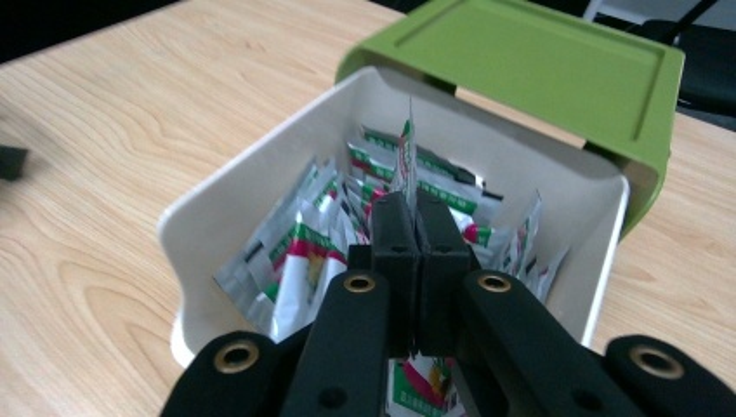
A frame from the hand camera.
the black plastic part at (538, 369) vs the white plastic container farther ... the white plastic container
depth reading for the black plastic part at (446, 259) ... 9.7 centimetres
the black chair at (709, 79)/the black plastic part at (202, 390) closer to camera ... the black plastic part
